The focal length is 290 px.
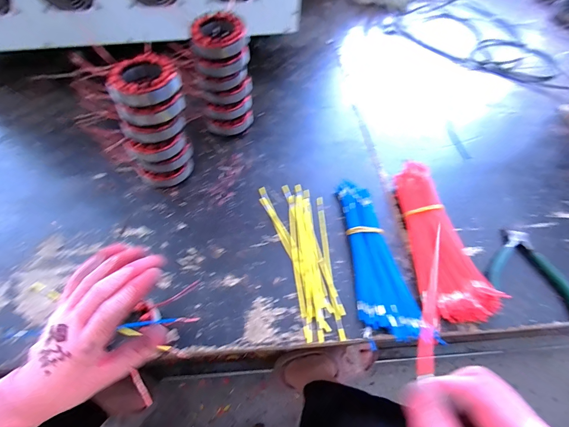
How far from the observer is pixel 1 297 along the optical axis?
384 millimetres

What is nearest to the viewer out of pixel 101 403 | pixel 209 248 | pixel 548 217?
pixel 209 248

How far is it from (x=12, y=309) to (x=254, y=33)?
0.690m

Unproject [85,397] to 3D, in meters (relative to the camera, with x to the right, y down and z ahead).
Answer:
(-0.177, 0.164, 0.247)

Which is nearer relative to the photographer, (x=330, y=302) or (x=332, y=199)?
(x=330, y=302)

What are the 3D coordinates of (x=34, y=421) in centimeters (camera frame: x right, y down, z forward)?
(-21.2, 17.6, 23.2)

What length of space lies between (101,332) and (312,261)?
11.00 inches

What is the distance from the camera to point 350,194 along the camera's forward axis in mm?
487

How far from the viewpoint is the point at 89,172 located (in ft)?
1.735

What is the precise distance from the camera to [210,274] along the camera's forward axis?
41.9 centimetres

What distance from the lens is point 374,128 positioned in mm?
597

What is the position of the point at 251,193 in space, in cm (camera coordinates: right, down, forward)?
(-5.8, -3.5, 50.8)

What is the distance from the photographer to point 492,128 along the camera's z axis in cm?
61.9

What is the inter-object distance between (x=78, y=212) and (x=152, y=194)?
12.0 centimetres

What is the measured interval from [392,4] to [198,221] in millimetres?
861

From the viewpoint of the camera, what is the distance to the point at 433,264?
41.7 cm

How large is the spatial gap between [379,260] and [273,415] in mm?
631

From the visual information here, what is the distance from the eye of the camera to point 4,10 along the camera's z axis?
0.607 m

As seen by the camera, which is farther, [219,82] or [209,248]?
[219,82]

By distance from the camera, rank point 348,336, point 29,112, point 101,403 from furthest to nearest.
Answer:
1. point 29,112
2. point 101,403
3. point 348,336

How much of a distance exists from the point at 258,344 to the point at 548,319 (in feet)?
1.282

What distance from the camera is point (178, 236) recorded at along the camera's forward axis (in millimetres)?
454

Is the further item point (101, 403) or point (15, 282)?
point (101, 403)
